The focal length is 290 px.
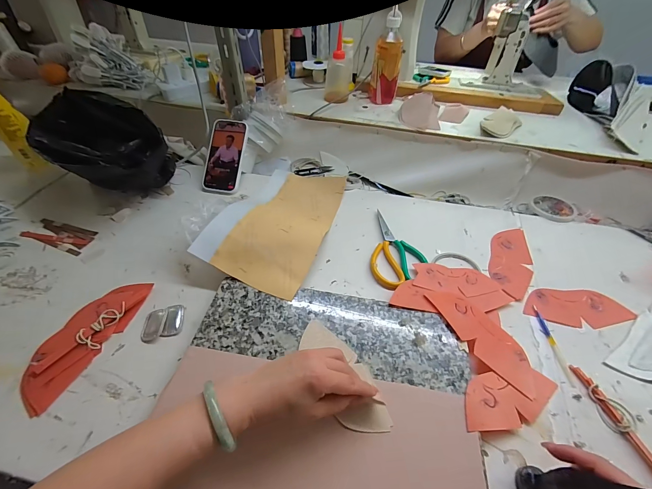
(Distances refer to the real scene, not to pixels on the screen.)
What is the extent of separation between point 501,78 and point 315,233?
0.747m

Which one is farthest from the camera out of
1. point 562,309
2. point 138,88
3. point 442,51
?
point 442,51

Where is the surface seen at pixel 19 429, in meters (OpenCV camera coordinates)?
(-0.370, 0.224, 0.356)

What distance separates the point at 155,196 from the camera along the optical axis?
2.175ft

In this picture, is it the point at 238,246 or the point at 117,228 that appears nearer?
the point at 238,246

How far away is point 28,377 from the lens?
39.1 cm

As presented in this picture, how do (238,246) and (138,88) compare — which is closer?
(238,246)

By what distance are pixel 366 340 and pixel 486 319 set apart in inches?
7.54

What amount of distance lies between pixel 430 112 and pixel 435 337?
533mm

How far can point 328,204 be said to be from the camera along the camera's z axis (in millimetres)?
650

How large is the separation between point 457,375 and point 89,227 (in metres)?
0.708

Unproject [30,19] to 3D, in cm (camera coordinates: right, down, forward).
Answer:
(-106.2, -81.1, 106.1)

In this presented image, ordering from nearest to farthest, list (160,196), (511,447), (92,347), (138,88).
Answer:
(511,447), (92,347), (160,196), (138,88)

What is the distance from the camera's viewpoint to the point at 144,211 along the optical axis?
62.9cm

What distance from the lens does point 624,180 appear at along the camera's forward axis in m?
0.647

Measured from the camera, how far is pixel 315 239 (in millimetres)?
531

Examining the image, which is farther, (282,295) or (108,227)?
(108,227)

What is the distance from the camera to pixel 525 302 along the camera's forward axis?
49.2 cm

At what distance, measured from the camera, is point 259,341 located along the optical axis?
41.3 cm

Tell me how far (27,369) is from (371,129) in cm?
75.6

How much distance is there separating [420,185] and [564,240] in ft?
1.028

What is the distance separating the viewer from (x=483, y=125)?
0.722 meters

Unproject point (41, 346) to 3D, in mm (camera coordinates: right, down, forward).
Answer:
(-408, 146, 423)
